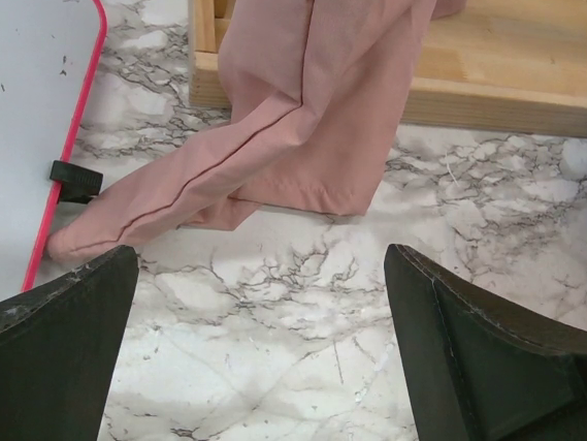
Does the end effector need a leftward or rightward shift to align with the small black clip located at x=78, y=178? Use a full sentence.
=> With respect to the fingers, the small black clip located at x=78, y=178 is located on the left.
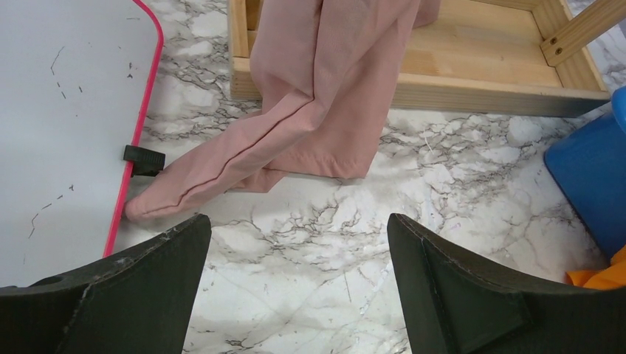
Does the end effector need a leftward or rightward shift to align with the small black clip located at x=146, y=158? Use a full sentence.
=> With respect to the fingers, the small black clip located at x=146, y=158 is located on the left.
